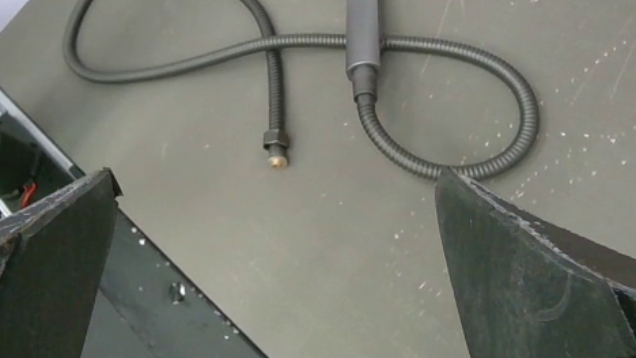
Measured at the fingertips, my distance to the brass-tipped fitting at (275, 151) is 12.9 inches.
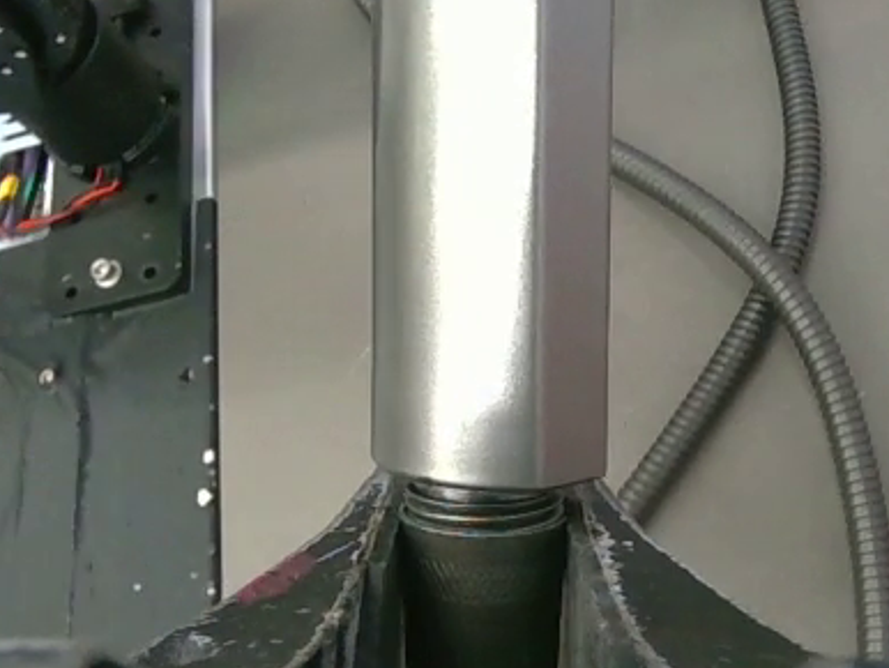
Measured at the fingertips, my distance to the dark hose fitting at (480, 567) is 1.4 inches.
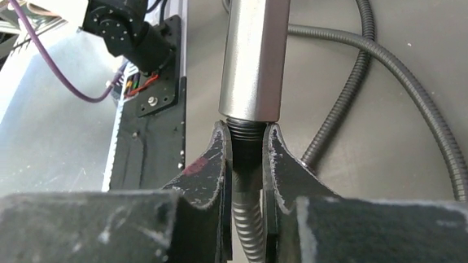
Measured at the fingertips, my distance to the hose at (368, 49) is 8.8 inches.
